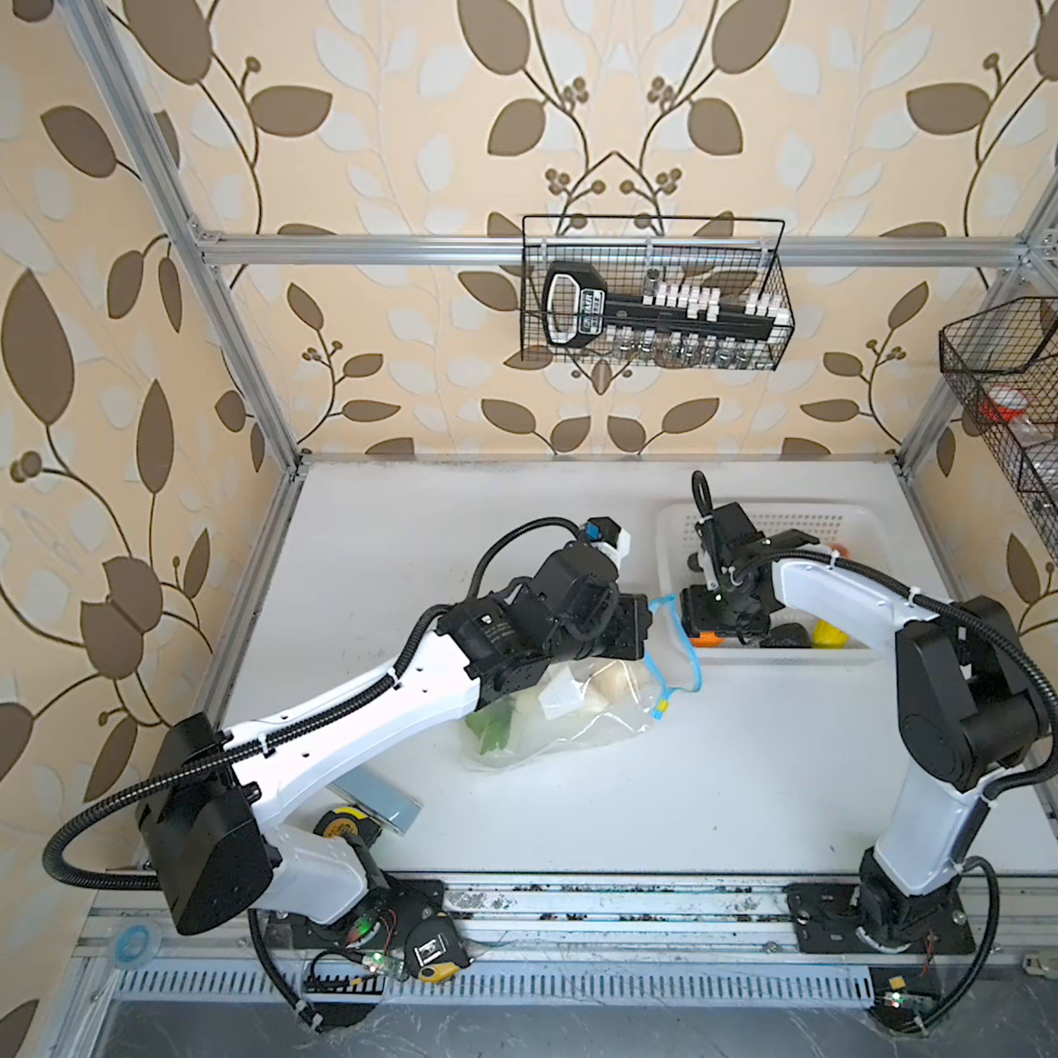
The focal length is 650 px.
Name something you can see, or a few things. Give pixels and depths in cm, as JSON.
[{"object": "yellow black tape measure", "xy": [341, 820], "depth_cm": 79.7}, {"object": "red capped item in basket", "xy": [1008, 404], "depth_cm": 82.0}, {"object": "grey blue flat plate", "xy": [385, 802], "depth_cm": 79.7}]
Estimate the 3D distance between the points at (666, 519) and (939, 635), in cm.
53.9
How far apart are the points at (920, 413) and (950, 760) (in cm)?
85.8
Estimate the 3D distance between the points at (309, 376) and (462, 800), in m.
0.75
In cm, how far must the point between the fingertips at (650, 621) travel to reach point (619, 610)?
10.5
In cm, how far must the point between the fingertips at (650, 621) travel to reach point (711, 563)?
11.5
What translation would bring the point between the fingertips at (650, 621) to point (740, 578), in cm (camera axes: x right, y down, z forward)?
9.1, -5.3, -4.8
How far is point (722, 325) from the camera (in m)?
0.83
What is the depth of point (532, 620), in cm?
57.4
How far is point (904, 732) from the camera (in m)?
0.54
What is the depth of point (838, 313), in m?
1.03
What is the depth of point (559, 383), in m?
1.14
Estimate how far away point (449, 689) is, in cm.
49.9
